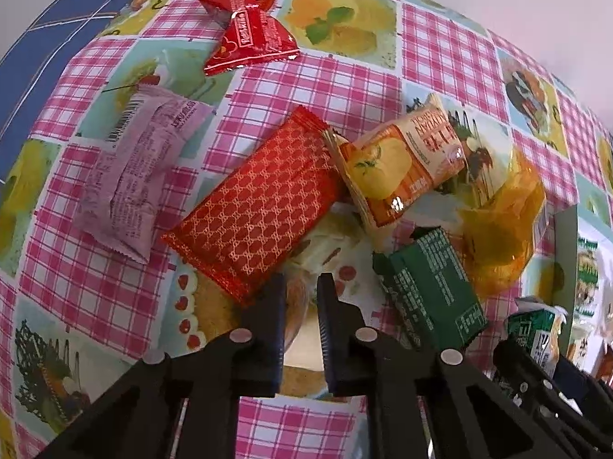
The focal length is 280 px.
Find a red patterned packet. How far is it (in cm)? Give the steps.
Position in the image: (242, 231)
Opposite edges: (234, 171), (301, 238)
Apparent span = √((301 − 234)² + (238 − 171)²) = 95 px
Real span ≈ 5.3 cm
Distance = focal length × real span / apparent span = 280 × 5.3 / 95 = 15.6 cm
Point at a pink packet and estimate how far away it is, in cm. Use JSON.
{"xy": [117, 208], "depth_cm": 12.1}
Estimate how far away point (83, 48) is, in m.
0.20
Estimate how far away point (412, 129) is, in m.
0.15
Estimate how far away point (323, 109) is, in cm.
18.9
